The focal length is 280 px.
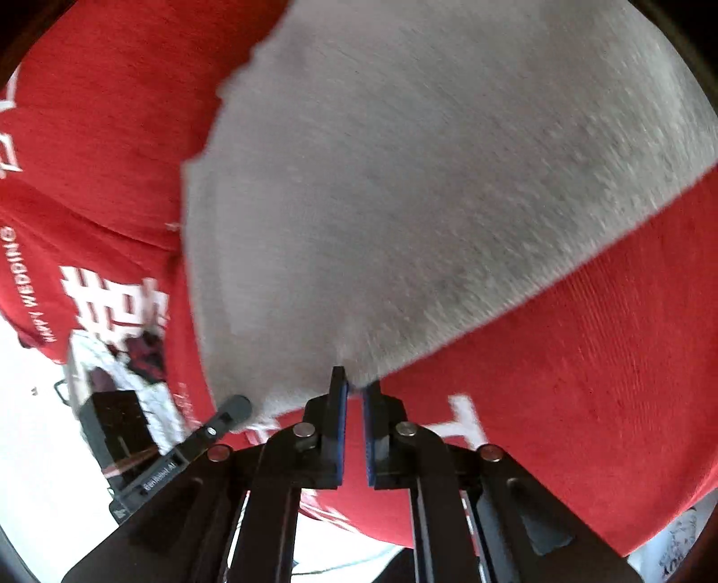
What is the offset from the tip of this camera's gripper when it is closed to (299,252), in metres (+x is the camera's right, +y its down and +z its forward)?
(-0.029, -0.063, 0.007)

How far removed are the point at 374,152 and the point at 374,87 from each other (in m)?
0.035

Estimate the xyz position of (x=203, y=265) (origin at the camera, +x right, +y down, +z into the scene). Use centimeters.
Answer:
(-12.1, -3.1, 19.6)

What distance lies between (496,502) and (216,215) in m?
0.226

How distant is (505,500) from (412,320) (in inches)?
2.88

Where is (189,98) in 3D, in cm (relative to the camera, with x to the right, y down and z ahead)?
(-17.1, -21.4, 18.6)

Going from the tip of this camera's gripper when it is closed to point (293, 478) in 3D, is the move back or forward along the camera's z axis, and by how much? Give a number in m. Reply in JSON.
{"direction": "back", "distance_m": 0.075}

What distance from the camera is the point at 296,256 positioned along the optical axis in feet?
0.454

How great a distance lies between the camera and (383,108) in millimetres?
96

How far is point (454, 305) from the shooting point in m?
0.093

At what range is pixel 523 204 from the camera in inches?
2.87

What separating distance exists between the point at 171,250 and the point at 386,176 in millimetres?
463

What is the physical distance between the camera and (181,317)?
437 millimetres

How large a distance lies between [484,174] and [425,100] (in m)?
0.040

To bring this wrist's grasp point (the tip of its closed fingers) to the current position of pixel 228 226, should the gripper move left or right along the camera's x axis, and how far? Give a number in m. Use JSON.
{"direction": "left", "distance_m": 0.089}

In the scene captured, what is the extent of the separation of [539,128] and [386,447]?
0.111m

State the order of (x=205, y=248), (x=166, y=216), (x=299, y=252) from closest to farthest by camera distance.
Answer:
(x=299, y=252), (x=205, y=248), (x=166, y=216)

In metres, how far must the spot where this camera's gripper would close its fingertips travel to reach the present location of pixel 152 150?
0.325

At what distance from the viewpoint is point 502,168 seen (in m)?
0.075

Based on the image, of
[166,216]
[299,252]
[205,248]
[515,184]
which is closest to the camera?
[515,184]

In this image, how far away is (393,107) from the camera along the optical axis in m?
0.093

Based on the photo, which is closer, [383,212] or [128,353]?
[383,212]

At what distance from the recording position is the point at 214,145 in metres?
0.201

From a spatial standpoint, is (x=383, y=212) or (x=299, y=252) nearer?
(x=383, y=212)

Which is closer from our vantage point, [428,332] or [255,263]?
[428,332]

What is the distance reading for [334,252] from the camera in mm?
123

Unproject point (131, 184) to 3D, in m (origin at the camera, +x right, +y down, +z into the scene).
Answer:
(-0.278, -0.150, 0.234)
